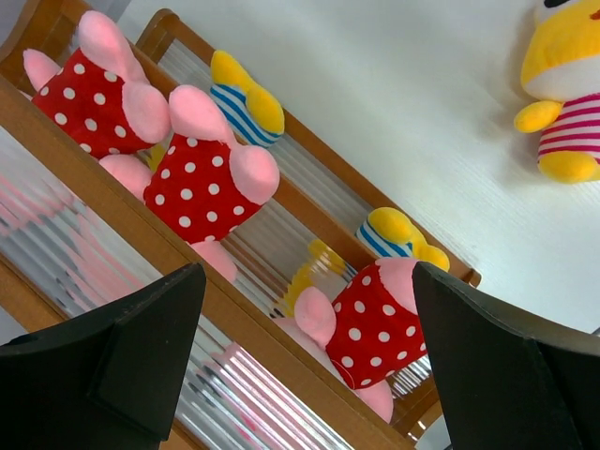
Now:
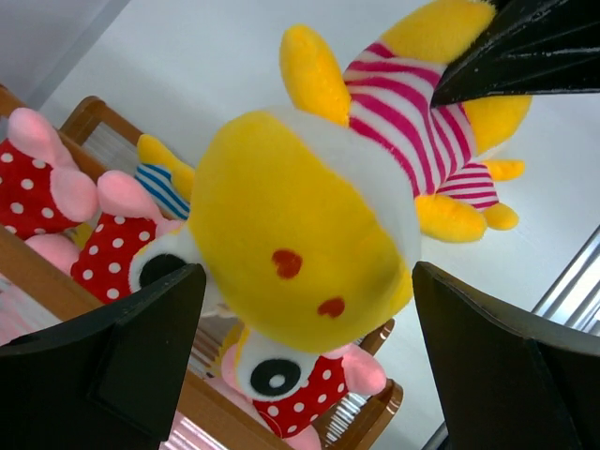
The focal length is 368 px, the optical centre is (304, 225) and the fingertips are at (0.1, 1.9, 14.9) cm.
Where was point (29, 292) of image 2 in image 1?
[99, 213]
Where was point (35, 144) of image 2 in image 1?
[105, 54]
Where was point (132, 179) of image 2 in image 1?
[205, 95]
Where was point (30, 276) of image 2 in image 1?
[100, 195]
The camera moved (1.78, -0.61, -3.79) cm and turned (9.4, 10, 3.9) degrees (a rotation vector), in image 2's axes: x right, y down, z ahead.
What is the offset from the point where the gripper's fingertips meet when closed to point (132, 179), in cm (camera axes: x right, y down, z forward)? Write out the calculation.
Same point in image 1: (205, 95)
Lens distortion: small
Corrected for the turn = (205, 95) rotated by (-9.4, -10, -3.9) degrees = (131, 163)
Shift in y = 163 − 179 = -16 px
Pixels from centre = 163 − 225 = -62 px
Depth = (focal length × move down − pixels from centre × move ahead) ÷ shift = (368 × (-0.61) − (-62) × (-3.79)) ÷ (-16) = (-224.48 − 234.98) ÷ (-16) = -459.46 ÷ (-16) = 28.7 cm
Right of the camera ≈ -13.6 cm
Down from the camera ≈ -3.6 cm
From the fingertips = (right, down, depth) − fingertips = (-13.6, -3.6, 28.7) − (0.1, 1.9, 14.9) = (-13.7, -5.5, 13.8) cm
Is that point where the fingertips would close? no
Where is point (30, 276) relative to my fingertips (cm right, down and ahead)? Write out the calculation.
Same point in image 1: (100, 195)
Lens distortion: small, but the shift is too small to rely on once the turn is undone
Depth ≈ 20.8 cm
Right of the camera ≈ -15.8 cm
Down from the camera ≈ 2.9 cm
From the fingertips = (right, down, depth) − fingertips = (-15.8, 2.9, 20.8) − (0.1, 1.9, 14.9) = (-15.9, 1.0, 5.9) cm
Is that point where the fingertips would close? no
